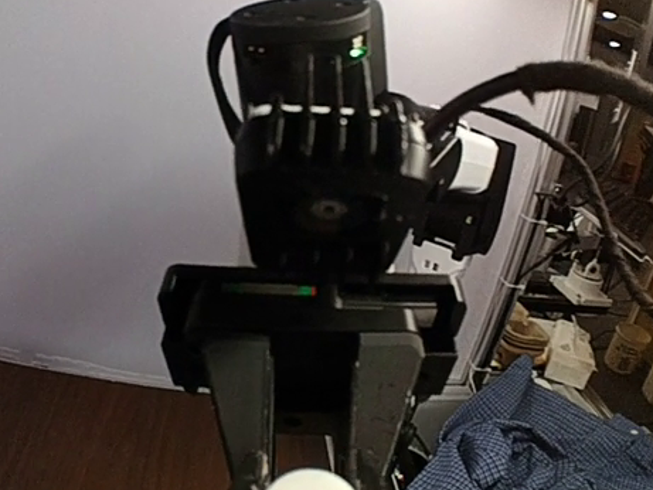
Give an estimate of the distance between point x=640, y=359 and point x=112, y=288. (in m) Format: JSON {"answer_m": 2.81}
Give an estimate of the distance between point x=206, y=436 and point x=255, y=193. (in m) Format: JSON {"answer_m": 0.62}
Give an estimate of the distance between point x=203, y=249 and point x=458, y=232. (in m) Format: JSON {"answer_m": 0.36}
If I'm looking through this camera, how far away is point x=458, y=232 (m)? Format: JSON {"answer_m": 0.47}
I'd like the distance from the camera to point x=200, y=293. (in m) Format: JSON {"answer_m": 0.14}
